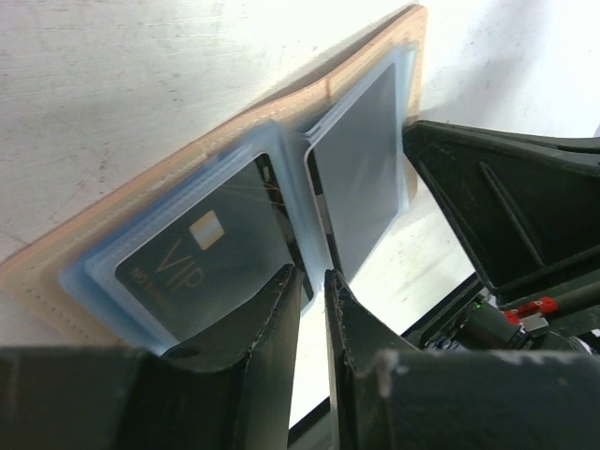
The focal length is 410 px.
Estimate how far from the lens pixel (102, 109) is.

approx. 0.095m

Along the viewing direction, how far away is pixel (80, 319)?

approx. 0.118m

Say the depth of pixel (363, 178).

approx. 0.170m

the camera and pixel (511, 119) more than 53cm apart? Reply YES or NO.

NO

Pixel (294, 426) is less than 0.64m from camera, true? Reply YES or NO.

YES

